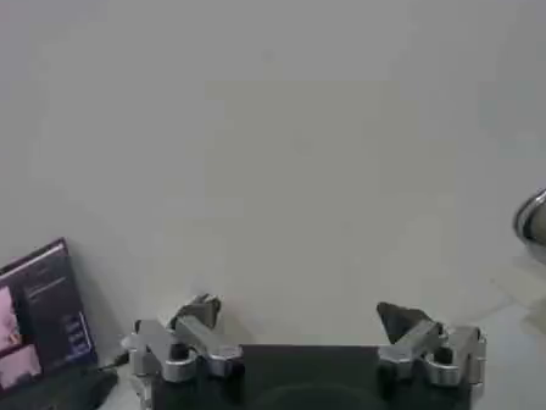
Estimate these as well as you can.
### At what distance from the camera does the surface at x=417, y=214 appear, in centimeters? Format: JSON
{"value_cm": 68.4}

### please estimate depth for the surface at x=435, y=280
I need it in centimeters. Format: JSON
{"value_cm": 68.9}

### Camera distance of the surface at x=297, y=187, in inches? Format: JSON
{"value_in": 28.6}

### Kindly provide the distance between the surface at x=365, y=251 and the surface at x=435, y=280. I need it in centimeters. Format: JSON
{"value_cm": 13.0}

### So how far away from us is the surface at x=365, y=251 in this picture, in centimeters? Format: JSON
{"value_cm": 71.3}

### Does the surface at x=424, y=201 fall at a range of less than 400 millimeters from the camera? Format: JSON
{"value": false}

